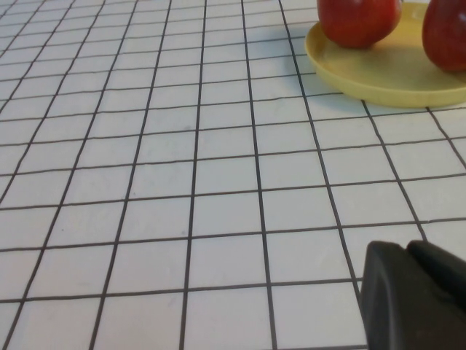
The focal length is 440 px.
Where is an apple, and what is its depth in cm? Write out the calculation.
Pixel: (353, 23)
Edge pixels: (321, 24), (397, 24)
Apparent size = 397 - 321 = 76 px
True size ~ 6.8 cm
Distance = focal length * true size / apparent size = 440 * 6.8 / 76 = 39.4 cm
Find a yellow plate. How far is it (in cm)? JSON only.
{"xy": [394, 74], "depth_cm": 40.3}
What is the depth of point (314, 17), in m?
0.516
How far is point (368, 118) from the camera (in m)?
0.361
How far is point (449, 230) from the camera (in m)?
0.269
